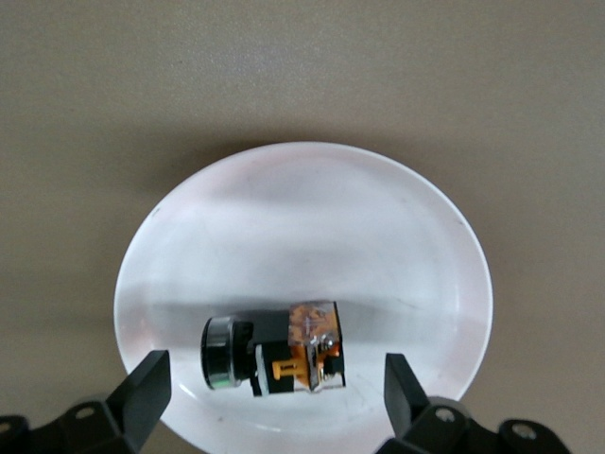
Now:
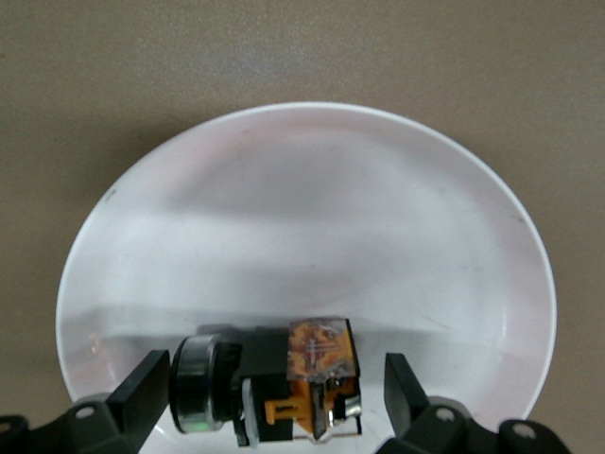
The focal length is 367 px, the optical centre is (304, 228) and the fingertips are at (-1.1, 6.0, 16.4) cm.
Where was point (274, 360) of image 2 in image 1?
[278, 331]
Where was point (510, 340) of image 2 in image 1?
[462, 316]
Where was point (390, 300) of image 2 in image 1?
[368, 285]
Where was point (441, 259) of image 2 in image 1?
[406, 253]
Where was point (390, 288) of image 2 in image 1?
[367, 275]
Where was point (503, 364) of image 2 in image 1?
[458, 334]
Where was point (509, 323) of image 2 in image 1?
[460, 302]
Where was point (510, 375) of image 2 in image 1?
[463, 342]
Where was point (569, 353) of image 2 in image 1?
[512, 327]
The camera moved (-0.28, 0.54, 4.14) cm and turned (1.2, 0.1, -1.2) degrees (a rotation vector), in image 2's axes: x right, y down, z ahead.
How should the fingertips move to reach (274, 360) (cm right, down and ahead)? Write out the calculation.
Same point in image 1: (278, 331)
Lens distortion: small
With the camera's turn undone = (278, 331) rotated by (-1.2, -0.1, 1.2) degrees = (275, 339)
Parallax in y = 339 - 360 = -21 px
Pixels from centre = 339 - 228 = 111 px
Depth = (focal length * move down - pixels from centre * move ahead) / parallax = (367 * 0.54 - 111 * 4.14) / (-21) = (198.18 - 459.54) / (-21) = -261.36 / (-21) = 12.4 cm
Right of the camera = (x - centre x) * depth / focal length = (274 - 304) * 12.4 / 367 = -1.0 cm
Down from the camera = (y - centre y) * depth / focal length = (360 - 228) * 12.4 / 367 = 4.5 cm
From the fingertips = (right, down, depth) - fingertips = (-1.0, 4.5, 12.4) - (-1.1, 6.0, 16.4) = (0.1, -1.5, -4.0) cm
Between the fingers? no
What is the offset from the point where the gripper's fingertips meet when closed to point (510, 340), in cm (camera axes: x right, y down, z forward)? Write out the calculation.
Same point in image 1: (462, 316)
Lens distortion: small
With the camera's turn undone = (462, 316) rotated by (-1.2, -0.1, 1.2) degrees = (460, 327)
Parallax in x = 460 - 510 = -50 px
Pixels from centre = 460 - 304 = 156 px
Depth = (focal length * move right - pixels from centre * move ahead) / parallax = (367 * (-0.28) - 156 * 4.14) / (-50) = (-102.76 - 645.84) / (-50) = -748.6 / (-50) = 15.0 cm
Right of the camera = (x - centre x) * depth / focal length = (510 - 304) * 15.0 / 367 = 8.4 cm
Down from the camera = (y - centre y) * depth / focal length = (340 - 228) * 15.0 / 367 = 4.6 cm
From the fingertips = (right, down, depth) - fingertips = (8.4, 4.6, 15.0) - (-1.1, 6.0, 16.4) = (9.5, -1.4, -1.4) cm
Between the fingers? no
